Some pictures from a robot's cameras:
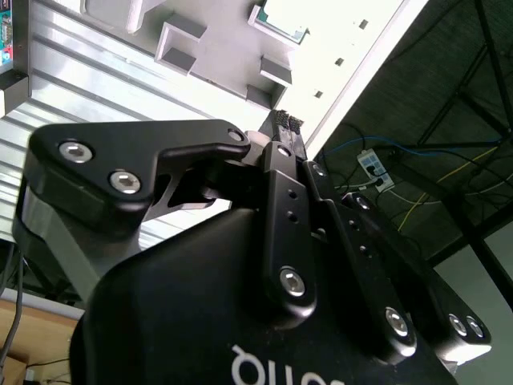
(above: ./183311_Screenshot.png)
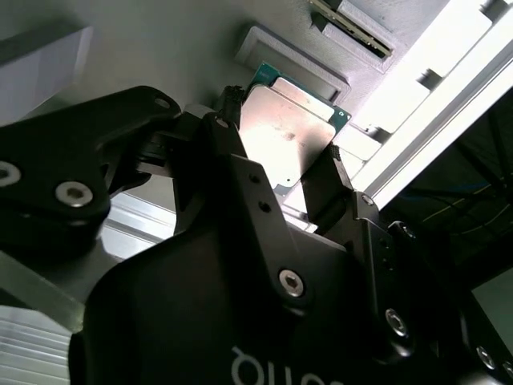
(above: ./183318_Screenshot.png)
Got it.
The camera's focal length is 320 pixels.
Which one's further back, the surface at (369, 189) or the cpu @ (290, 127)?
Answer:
surface at (369, 189)
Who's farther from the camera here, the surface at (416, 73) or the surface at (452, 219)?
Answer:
surface at (452, 219)
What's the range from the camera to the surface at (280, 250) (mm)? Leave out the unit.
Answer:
74
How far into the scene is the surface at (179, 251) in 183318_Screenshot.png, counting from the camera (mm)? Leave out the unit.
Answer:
71
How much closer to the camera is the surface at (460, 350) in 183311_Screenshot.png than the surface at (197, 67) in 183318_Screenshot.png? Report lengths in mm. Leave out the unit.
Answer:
75
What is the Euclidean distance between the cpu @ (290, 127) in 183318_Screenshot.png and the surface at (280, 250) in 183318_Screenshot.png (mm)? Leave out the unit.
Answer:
83
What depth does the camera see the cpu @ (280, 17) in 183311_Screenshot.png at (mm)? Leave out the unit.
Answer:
287
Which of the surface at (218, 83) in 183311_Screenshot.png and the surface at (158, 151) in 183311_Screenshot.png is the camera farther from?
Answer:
surface at (218, 83) in 183311_Screenshot.png
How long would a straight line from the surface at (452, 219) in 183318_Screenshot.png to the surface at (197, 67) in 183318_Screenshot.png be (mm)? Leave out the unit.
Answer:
1433
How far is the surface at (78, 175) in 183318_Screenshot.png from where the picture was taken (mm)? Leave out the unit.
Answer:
67
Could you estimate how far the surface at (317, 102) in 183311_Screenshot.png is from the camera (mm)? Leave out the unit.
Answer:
358
